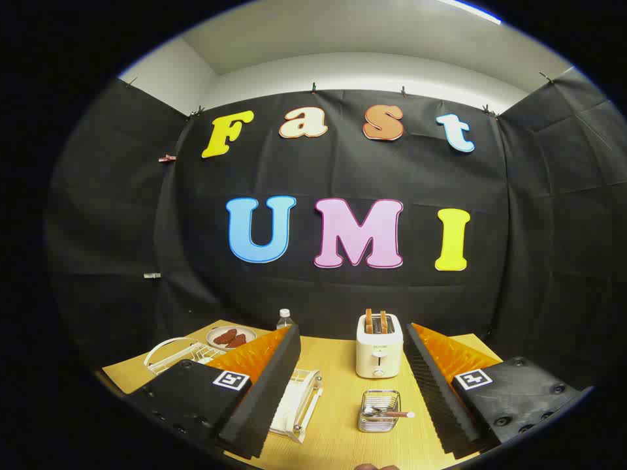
Question: Which one is closer to the lens, the white toaster at (379, 352) or the yellow wooden table at (338, 372), in this image?
1: the yellow wooden table
2: the white toaster
Answer: 2

Question: What distance separates the point at (422, 123) from the camera?
1: 80.5 cm
2: 190.4 cm
3: 123.8 cm
4: 52.3 cm
Answer: 1

Question: Could you estimate how far the point at (495, 173) is from the camera?
1: 107.0 cm
2: 72.4 cm
Answer: 2

Question: The point at (482, 144) further away than the point at (366, 384)?
1: No
2: Yes
Answer: 2

Question: Checking: how far is the yellow wooden table at (338, 372) from the white toaster at (379, 352)?
1: 32.9 cm
2: 18.4 cm
Answer: 2

Question: which of the point at (197, 153) and the point at (436, 254) does the camera see from farther away
1: the point at (197, 153)
2: the point at (436, 254)
Answer: 1

